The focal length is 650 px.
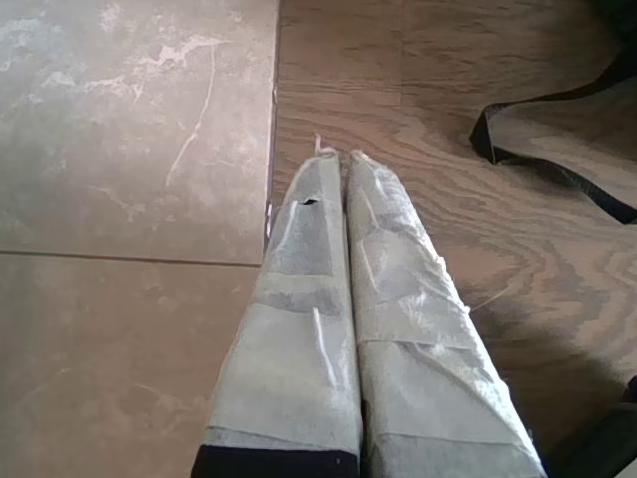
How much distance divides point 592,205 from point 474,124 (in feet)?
0.469

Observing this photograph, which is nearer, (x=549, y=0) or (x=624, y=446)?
(x=624, y=446)

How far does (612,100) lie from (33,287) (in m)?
0.620

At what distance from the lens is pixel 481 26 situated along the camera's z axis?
672 mm

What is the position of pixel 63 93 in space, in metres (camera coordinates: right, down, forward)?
(-0.266, -0.152, 0.652)

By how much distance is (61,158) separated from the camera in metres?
0.645

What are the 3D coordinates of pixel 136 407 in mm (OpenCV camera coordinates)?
(-177, 164, 625)

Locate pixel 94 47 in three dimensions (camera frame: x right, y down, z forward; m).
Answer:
(-0.236, -0.202, 0.658)

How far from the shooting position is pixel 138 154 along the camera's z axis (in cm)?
65.0

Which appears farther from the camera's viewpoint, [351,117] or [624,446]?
[351,117]

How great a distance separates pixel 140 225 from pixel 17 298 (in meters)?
0.142

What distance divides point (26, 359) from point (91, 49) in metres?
0.325

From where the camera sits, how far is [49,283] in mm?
633

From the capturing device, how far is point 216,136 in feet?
2.152

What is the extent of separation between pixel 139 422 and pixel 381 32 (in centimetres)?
46.5

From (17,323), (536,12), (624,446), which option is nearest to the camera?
(624,446)

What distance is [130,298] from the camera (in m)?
0.636

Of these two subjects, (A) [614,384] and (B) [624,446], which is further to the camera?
(A) [614,384]

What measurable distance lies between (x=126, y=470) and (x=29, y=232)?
254 mm

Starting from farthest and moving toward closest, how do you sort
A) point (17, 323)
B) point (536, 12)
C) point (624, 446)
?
point (536, 12)
point (17, 323)
point (624, 446)

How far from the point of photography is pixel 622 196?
66.3 cm

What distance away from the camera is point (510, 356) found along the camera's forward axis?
0.649m

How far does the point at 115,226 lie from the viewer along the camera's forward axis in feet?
2.105
